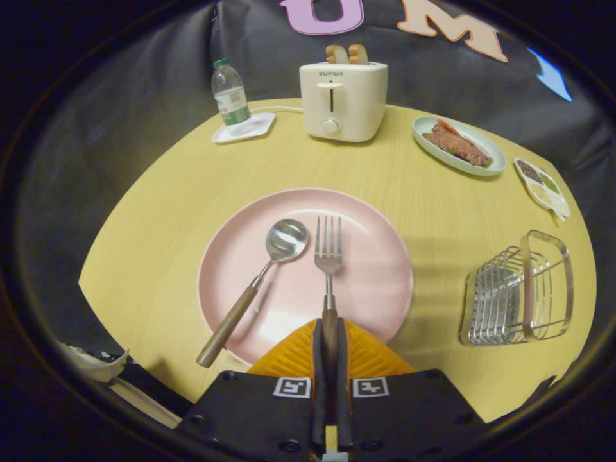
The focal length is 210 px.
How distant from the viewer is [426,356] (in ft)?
0.471

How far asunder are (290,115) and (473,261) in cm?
52.0

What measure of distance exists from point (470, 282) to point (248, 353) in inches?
9.35

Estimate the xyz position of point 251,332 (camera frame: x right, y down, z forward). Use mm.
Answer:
(-58, 111, 177)

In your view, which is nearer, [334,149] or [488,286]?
[488,286]

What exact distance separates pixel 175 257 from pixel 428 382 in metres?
0.310

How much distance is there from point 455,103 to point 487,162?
15.91 inches

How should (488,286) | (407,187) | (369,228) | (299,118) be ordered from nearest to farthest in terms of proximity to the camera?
(488,286) < (369,228) < (407,187) < (299,118)

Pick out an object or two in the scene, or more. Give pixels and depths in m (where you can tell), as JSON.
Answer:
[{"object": "wire cutlery holder", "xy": [518, 289]}, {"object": "spoon", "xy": [238, 310], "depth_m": 0.166}, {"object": "round wooden table", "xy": [175, 211], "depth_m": 0.303}, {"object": "plastic bottle", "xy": [230, 94]}, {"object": "fork", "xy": [329, 270], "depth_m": 0.179}, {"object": "white toaster", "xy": [342, 99], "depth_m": 0.258}]

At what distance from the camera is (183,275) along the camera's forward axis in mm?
235

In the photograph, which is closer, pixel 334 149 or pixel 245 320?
pixel 245 320

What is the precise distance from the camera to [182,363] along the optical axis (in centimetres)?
16.8

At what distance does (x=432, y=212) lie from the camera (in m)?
0.240

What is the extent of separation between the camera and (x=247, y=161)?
1.137 ft

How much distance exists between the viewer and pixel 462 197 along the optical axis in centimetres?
24.8

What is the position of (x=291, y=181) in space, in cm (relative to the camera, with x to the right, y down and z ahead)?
(-2.5, -8.2, 29.9)

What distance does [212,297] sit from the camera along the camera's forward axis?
19.2 cm

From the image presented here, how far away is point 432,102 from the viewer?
44.3cm
